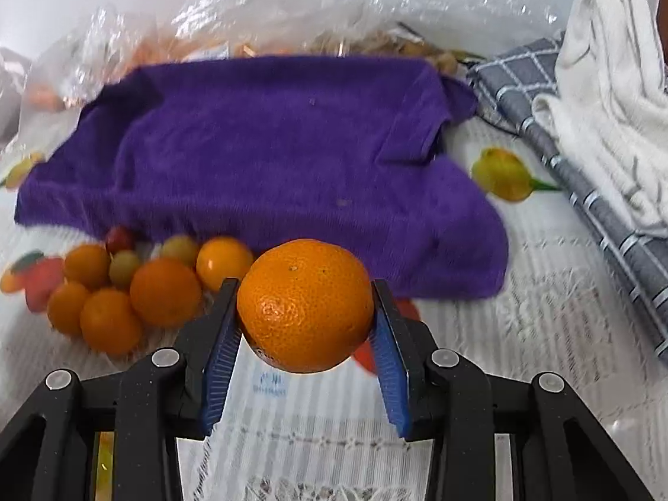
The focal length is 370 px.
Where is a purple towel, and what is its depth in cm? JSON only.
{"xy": [266, 152], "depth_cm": 29.1}
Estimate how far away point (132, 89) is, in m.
0.354
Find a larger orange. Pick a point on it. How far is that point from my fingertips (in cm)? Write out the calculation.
Where the fingertips would meet: pixel (307, 296), depth: about 12.9 cm
Larger orange: pixel (305, 301), depth: about 9.4 cm
Ahead = object depth - fingertip depth = 9.4 - 12.9 = -3.5 cm
Right of the fingertips: about -0.1 cm
Down from the fingertips: about -0.9 cm
Distance = sqrt(ahead^2 + right^2 + down^2) = sqrt((-3.5)^2 + (-0.1)^2 + (-0.9)^2) = 3.6 cm
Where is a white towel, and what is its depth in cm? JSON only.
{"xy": [609, 131], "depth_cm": 19.1}
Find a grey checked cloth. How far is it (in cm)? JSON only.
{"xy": [523, 74], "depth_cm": 28.0}
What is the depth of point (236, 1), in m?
0.371
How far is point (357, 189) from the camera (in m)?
0.250
